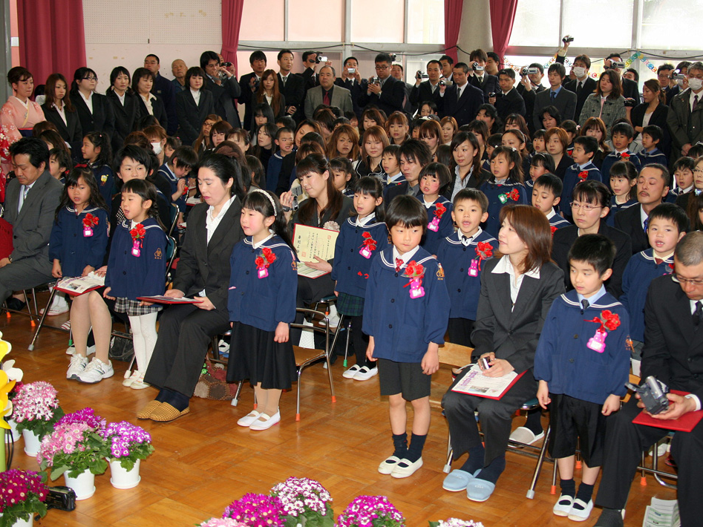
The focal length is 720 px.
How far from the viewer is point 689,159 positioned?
4968 mm

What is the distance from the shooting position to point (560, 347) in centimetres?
297

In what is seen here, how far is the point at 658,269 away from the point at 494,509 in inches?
57.3

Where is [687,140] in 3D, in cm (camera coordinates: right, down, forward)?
(356, -130, 754)

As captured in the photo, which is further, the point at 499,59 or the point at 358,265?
the point at 499,59

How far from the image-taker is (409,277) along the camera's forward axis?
3.26 meters

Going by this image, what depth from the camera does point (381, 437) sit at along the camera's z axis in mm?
3729

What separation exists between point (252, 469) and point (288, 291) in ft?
2.95

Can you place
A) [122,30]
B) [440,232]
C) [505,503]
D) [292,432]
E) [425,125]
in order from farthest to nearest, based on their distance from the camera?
[122,30] > [425,125] > [440,232] > [292,432] > [505,503]

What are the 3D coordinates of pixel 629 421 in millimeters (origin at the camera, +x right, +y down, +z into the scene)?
(1109, 630, 2847)

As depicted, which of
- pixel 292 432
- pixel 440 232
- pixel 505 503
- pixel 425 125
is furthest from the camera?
pixel 425 125

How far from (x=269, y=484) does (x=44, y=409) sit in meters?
1.11

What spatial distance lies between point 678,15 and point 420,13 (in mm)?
4081

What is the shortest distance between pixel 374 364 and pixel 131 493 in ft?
6.39

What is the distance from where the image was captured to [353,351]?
5084mm

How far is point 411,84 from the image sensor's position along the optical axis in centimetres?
1217

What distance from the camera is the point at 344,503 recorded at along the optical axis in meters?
3.08

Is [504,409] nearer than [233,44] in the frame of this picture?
Yes

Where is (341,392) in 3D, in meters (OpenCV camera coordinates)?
(-0.06, 0.78, 4.36)

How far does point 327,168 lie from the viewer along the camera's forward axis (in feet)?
15.5

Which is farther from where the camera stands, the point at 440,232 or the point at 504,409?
the point at 440,232

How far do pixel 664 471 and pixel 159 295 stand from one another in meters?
2.88

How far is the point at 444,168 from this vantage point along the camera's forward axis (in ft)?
14.7
